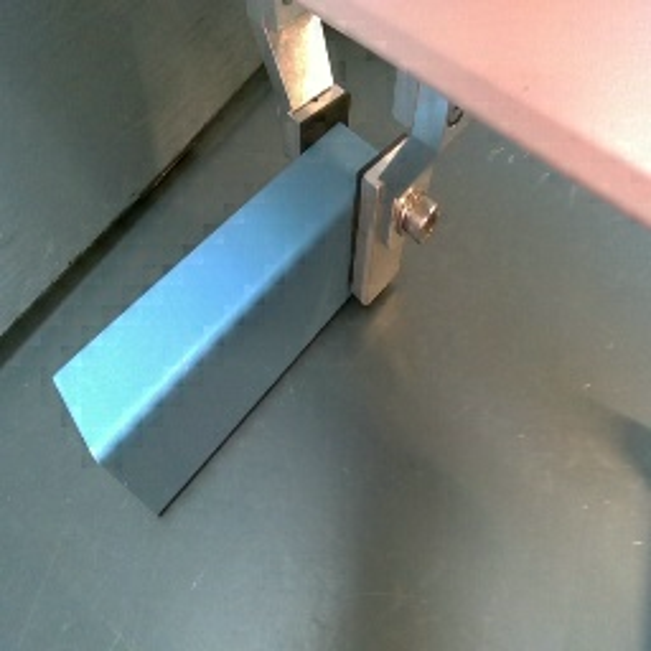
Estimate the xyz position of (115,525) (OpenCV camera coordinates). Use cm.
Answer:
(-6.0, 4.4, 11.7)

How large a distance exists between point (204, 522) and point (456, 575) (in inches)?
2.80

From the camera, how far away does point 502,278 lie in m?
0.15

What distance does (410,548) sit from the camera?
0.11 m

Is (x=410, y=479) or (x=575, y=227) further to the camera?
(x=575, y=227)

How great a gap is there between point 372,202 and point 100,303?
0.11m

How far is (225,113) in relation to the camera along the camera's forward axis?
0.21 metres

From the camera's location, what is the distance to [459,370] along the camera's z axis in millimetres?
133

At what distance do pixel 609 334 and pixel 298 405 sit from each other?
10.7 cm

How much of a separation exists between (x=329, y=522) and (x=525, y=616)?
5.3 centimetres

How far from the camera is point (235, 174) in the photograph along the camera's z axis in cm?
18.8

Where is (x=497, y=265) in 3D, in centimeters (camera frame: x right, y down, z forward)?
(6.9, -1.8, 15.2)

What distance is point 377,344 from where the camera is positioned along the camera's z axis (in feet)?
0.46

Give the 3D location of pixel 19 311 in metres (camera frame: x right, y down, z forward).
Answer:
(-0.112, -0.005, 0.147)

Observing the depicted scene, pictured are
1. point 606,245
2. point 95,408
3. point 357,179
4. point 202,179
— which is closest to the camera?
point 95,408

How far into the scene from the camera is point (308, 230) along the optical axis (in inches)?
4.92

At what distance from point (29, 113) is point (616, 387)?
8.72 inches

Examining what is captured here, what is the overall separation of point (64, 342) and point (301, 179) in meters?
0.10

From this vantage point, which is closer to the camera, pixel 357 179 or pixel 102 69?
pixel 357 179

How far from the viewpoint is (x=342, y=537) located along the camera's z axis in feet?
0.37

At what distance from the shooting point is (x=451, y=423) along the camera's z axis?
12.4 cm

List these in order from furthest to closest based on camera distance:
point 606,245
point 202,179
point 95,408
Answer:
point 202,179
point 606,245
point 95,408

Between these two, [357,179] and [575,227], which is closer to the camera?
[357,179]
